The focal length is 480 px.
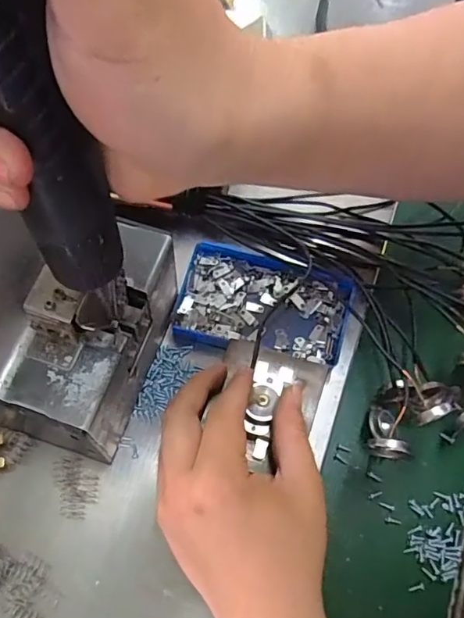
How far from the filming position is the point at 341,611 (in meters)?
0.275

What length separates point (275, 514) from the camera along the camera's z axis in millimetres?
222

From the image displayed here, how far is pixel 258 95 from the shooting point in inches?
6.75

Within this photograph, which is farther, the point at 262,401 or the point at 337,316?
the point at 337,316

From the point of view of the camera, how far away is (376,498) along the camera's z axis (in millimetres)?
311

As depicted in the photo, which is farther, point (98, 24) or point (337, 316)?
point (337, 316)

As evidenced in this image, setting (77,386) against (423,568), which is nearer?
(77,386)

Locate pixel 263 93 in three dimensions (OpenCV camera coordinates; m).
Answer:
(0.009, -0.066, 0.174)

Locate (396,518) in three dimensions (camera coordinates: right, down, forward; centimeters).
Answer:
(10.8, 13.9, 30.7)

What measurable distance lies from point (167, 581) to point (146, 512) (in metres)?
0.043

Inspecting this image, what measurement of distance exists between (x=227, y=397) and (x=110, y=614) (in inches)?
5.74

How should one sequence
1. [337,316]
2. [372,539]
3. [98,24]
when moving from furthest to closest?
[337,316], [372,539], [98,24]

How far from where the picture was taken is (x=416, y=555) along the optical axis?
29.6 cm

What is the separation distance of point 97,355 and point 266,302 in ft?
0.472

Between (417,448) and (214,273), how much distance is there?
186 mm

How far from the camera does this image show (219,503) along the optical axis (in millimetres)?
210

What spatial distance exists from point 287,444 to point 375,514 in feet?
0.339

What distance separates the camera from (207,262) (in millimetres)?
355

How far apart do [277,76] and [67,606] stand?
0.278m

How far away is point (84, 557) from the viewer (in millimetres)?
260

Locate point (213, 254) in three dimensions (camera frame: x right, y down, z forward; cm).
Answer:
(-1.4, -3.5, 35.6)

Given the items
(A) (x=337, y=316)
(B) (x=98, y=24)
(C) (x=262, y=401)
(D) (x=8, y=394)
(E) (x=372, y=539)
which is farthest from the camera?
(A) (x=337, y=316)

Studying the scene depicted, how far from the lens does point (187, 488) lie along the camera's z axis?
22.1 cm
